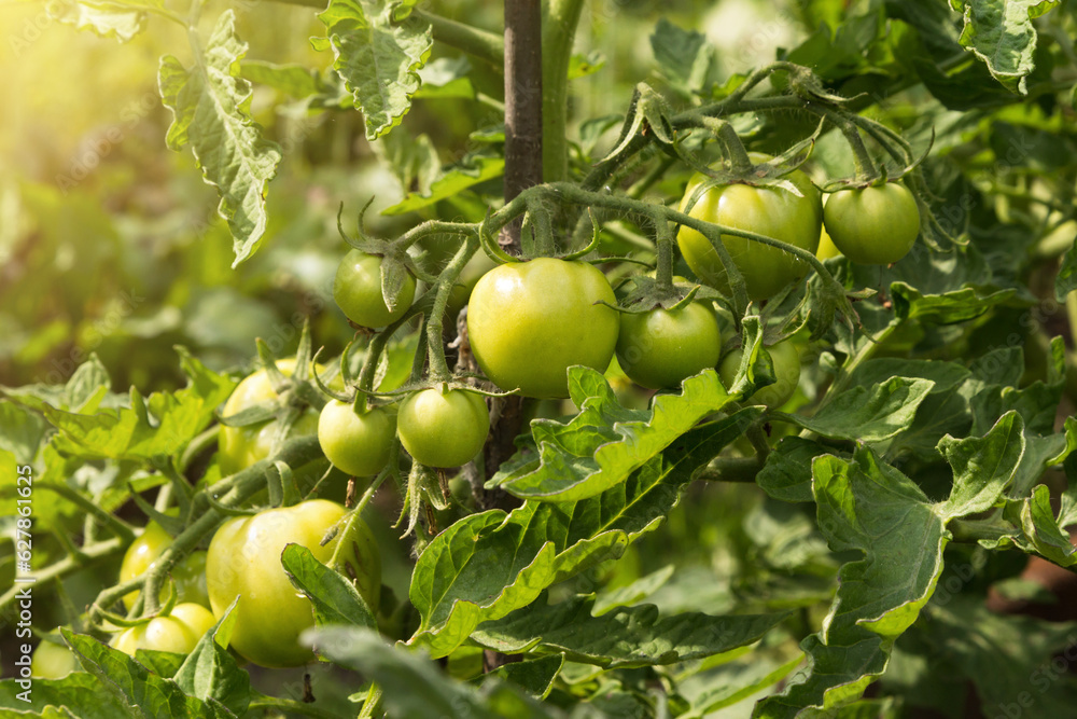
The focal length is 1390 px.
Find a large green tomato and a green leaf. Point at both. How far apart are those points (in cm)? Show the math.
Large green tomato: at (270, 583), depth ≈ 58.3 cm
Green leaf: at (547, 540), depth ≈ 54.9 cm
Difference across the image ≈ 11.8 cm
Depth difference = 58.3 - 54.9 = 3.4 cm
Total distance = √(difference across the image² + depth difference²) = √(11.8² + 3.4²) = 12.3 cm
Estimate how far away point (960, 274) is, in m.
0.697
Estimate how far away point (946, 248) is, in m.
0.714
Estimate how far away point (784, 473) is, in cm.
57.3
